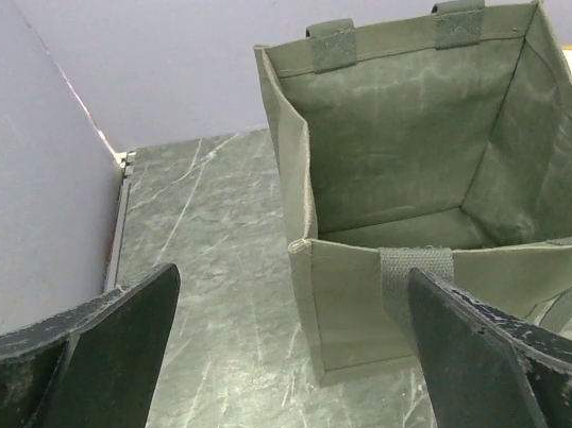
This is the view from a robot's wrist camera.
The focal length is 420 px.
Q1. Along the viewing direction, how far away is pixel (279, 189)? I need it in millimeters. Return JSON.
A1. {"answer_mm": 643}

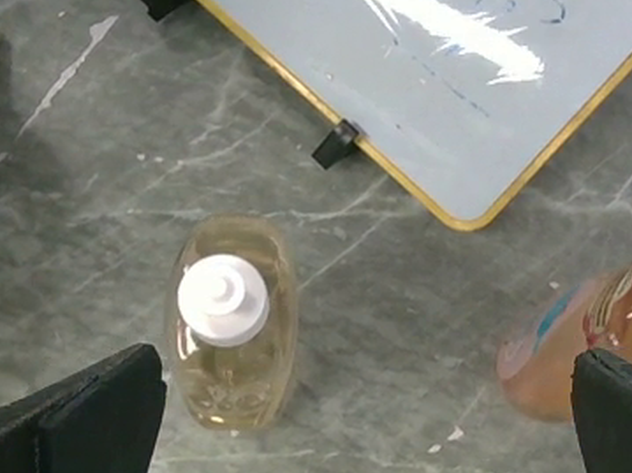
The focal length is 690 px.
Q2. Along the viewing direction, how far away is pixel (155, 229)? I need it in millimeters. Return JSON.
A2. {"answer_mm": 436}

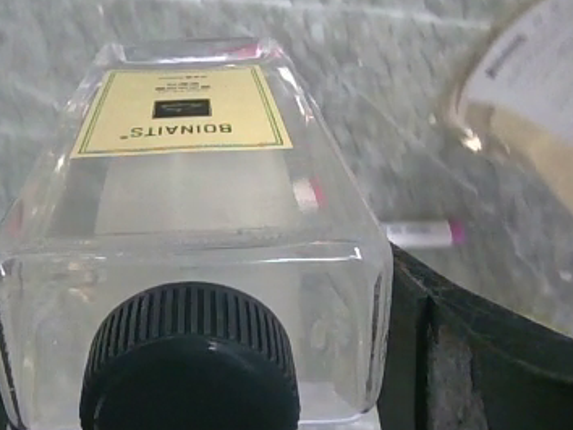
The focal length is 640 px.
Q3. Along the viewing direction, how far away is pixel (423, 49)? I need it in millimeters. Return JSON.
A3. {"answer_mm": 313}

